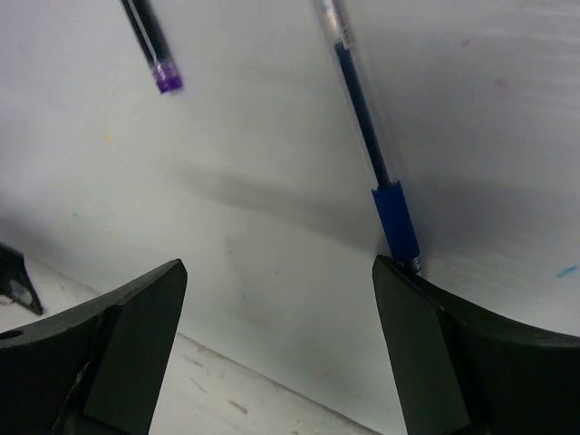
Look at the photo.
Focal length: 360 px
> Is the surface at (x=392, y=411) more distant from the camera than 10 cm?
Yes.
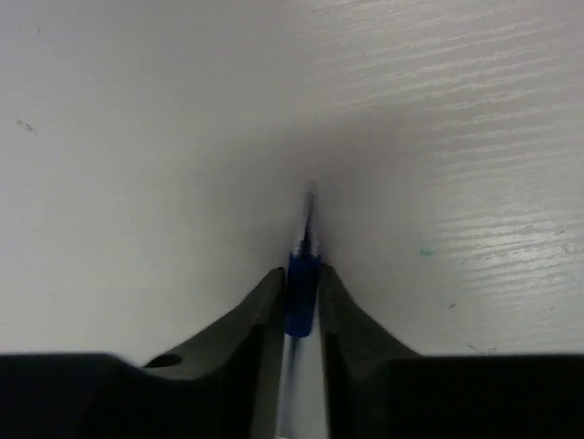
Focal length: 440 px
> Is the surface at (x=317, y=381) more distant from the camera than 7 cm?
Yes.
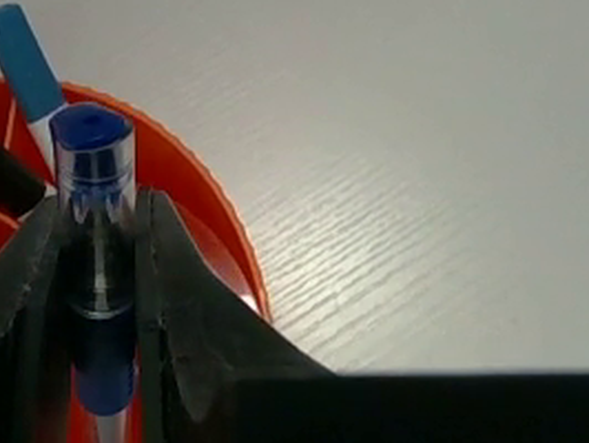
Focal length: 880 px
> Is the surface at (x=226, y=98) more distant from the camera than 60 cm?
No.
